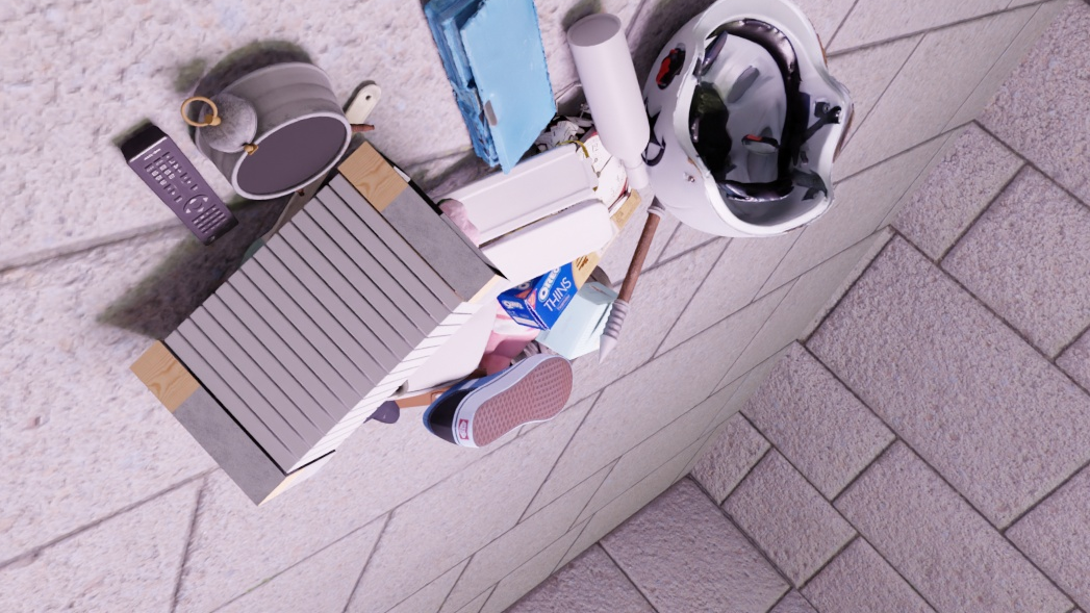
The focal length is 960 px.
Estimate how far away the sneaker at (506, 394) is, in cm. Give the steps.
Edge pixels: (427, 428), (572, 368)
Physical size across the line of sight ~ 19.2 cm
Size in the image = sqrt((572 - 427)**2 + (428 - 368)**2) = 157 px
Depth = focal length * physical size / size in the image = 960 * 19.2 / 157 = 117.4 cm
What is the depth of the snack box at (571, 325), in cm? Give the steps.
Edge pixels: (613, 290), (557, 354)
Physical size across the line of sight ~ 10.6 cm
Size in the image = sqrt((613 - 557)**2 + (354 - 290)**2) = 85 px
Depth = focal length * physical size / size in the image = 960 * 10.6 / 85 = 119.7 cm
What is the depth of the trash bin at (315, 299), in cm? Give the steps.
Edge pixels: (197, 441), (433, 205)
Physical size across the line of sight ~ 27.5 cm
Size in the image = sqrt((433 - 197)**2 + (441 - 205)**2) = 334 px
Depth = focal length * physical size / size in the image = 960 * 27.5 / 334 = 79.0 cm
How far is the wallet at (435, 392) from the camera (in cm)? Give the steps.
Edge pixels: (398, 407), (488, 373)
Physical size across the line of sight ~ 12.0 cm
Size in the image = sqrt((488 - 398)**2 + (407 - 373)**2) = 96 px
Depth = focal length * physical size / size in the image = 960 * 12.0 / 96 = 120.0 cm
